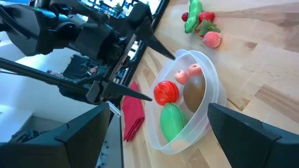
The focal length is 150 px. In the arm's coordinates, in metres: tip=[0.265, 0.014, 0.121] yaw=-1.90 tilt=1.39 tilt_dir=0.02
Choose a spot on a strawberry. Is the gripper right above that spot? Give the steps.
Strawberry: at (205, 18)
Going straight down, the gripper lands at: (278, 148)
Offset right in the picture ≈ 0.023 m (measured parallel to the ground, though from here the point appears left of the landing spot)
Offset up in the picture ≈ 0.256 m
Picture right, in the arm's axes = (cos(yaw), sin(yaw)) = (cos(-1.90), sin(-1.90)) = (-0.323, -0.946)
Picture up, in the arm's axes = (-sin(yaw), cos(yaw)) = (0.946, -0.323)
Move = offset right × picture right + offset up × picture up = 0.023 × (-0.323, -0.946) + 0.256 × (0.946, -0.323) = (0.235, -0.104) m
New position = tip + move = (0.265, 0.014) + (0.235, -0.104) = (0.500, -0.090) m
Length of the move = √(0.235² + (-0.104)²) = 0.257 m
Lined up (within 0.02 m)? 0.257 ≥ 0.02, so no
